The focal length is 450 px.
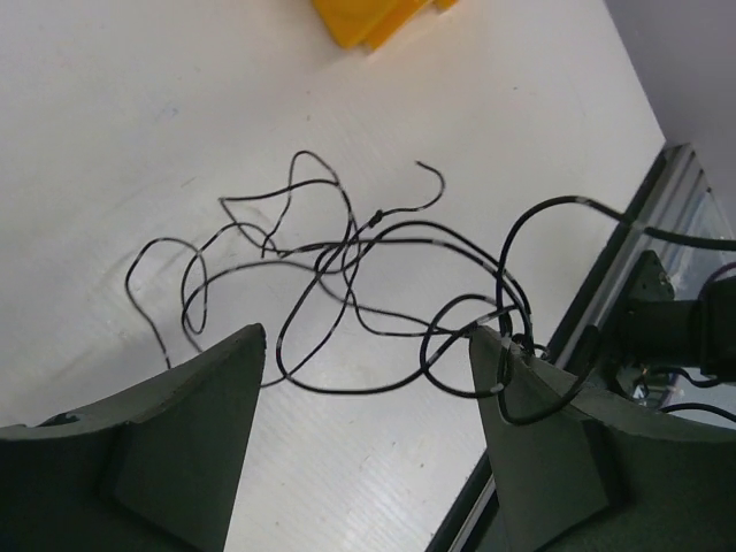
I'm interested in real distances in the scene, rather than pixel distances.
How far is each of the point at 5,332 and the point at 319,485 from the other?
17.1 cm

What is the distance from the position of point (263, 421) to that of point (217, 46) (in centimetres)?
20.6

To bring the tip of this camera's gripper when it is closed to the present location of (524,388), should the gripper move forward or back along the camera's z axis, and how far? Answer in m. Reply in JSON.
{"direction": "back", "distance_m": 0.051}

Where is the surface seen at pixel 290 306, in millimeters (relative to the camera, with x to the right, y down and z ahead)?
(-46, 13, 257)

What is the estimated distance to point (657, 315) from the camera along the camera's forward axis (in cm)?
41.6

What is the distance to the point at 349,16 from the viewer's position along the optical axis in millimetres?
271

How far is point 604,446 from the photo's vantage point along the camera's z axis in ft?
0.213

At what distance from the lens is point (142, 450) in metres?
0.072

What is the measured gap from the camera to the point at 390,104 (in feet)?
1.021

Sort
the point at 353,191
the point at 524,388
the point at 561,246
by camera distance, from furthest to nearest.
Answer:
the point at 561,246
the point at 353,191
the point at 524,388

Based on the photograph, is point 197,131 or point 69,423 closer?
point 69,423

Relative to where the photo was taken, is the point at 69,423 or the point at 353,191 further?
the point at 353,191

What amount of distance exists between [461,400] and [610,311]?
0.213m

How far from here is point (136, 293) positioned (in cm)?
21.3

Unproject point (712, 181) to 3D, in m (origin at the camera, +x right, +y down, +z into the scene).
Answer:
(0.462, -0.138, 0.603)

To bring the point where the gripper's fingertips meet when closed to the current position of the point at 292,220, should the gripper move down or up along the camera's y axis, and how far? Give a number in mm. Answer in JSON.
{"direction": "up", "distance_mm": 54}

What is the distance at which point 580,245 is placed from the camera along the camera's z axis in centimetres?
42.8

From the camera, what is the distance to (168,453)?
8.1 cm

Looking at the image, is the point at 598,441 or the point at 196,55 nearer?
the point at 598,441

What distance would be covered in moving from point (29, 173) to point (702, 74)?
0.668 meters

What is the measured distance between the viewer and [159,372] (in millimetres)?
216

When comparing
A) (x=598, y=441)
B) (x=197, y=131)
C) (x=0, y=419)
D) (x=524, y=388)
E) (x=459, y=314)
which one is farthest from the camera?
(x=459, y=314)

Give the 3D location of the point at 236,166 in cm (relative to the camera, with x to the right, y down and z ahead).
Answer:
(-7.4, -6.4, 24.6)

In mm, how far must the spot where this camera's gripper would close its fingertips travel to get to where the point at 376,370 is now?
142

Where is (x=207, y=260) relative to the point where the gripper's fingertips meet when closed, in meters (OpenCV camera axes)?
(-0.083, -0.029, 0.083)

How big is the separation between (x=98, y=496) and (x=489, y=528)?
12.99 inches

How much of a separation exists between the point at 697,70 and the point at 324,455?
1.993 ft
